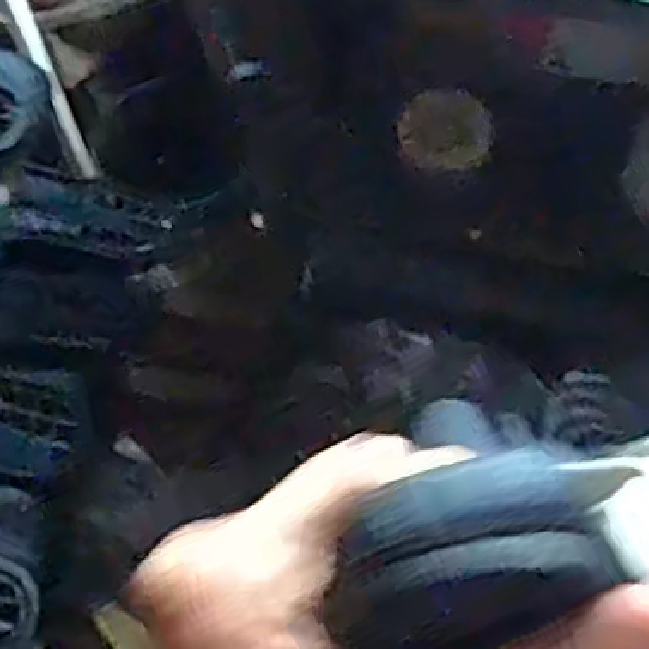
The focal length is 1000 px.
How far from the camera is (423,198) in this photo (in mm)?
1008

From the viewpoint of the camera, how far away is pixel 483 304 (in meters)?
1.023

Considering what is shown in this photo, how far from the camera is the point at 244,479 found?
3.449ft

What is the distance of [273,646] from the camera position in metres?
0.229

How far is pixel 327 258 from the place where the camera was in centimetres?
104.3

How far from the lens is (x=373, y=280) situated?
104.0cm

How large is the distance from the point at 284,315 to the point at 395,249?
0.137m

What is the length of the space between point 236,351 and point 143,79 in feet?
0.980

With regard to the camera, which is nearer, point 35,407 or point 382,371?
point 35,407

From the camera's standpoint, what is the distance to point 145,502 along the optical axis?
3.270 ft

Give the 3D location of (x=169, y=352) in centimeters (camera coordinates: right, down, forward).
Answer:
(-15.5, 2.6, 103.0)

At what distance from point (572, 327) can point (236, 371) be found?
349mm

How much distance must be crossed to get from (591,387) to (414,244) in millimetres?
231

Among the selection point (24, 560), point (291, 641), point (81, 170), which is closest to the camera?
point (291, 641)

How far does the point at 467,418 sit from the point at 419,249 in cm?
18.4

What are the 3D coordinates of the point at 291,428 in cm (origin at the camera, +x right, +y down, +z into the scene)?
(-3.3, 10.6, 106.7)

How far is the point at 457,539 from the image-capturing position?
21.9cm

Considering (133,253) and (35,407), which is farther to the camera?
(133,253)

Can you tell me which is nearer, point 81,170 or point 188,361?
point 81,170

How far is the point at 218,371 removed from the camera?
105.1 cm

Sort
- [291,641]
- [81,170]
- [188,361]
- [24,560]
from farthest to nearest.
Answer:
[188,361]
[81,170]
[24,560]
[291,641]

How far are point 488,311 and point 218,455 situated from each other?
311 millimetres

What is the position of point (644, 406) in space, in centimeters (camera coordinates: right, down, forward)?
(32.1, 8.1, 99.4)
